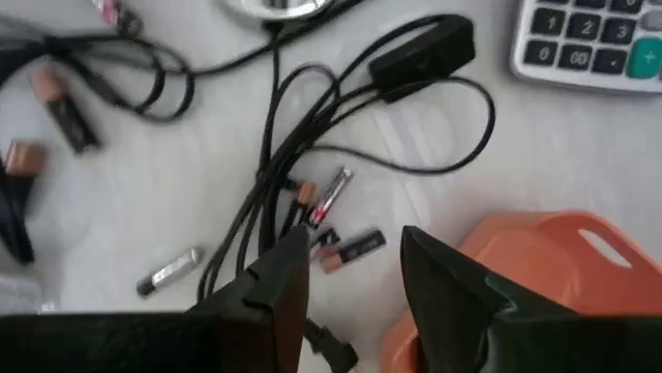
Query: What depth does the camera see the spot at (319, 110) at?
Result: Approx. 0.202 m
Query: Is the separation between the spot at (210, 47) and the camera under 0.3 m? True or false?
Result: True
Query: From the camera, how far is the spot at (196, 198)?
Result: Approx. 0.208 m
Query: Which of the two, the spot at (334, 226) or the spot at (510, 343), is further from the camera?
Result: The spot at (334, 226)
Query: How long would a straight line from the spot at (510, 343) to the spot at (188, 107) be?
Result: Approx. 0.197 m
